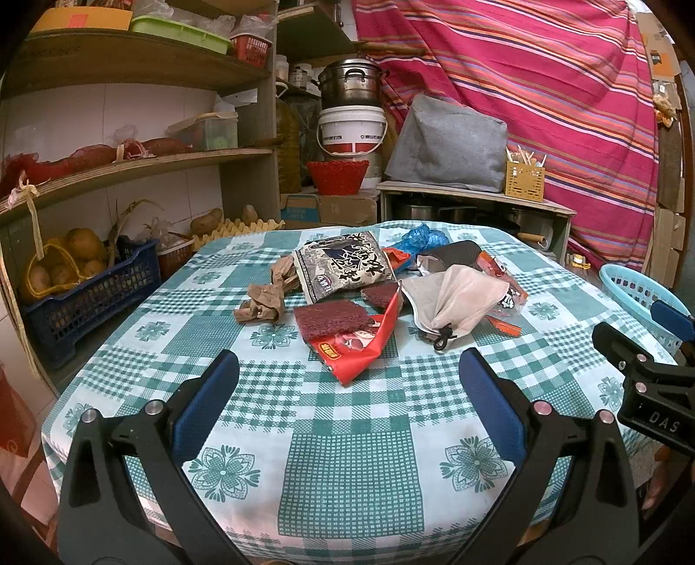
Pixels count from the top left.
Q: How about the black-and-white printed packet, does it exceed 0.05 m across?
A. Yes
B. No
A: A
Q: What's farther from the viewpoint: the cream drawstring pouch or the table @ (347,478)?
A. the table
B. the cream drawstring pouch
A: B
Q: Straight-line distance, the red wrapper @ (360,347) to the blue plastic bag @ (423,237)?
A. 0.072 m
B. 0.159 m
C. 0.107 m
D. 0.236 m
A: D
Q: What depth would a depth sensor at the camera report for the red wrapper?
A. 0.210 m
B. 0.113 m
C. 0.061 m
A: A
